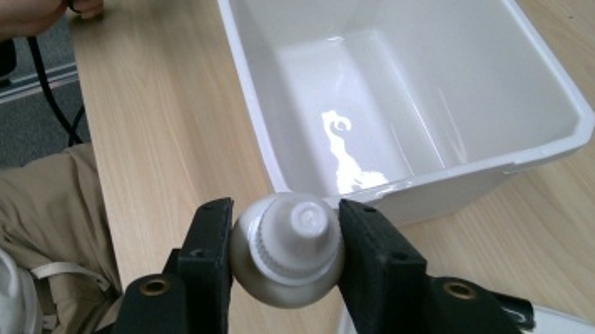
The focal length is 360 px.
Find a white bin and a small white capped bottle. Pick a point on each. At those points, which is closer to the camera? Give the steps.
White bin: pixel (555, 82), depth ≈ 20.7 cm
Small white capped bottle: pixel (286, 247), depth ≈ 8.3 cm
Comparison: 8.3 < 20.7
Closer: small white capped bottle
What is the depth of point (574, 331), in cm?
25.1
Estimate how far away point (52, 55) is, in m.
1.28
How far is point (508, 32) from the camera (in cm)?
23.0
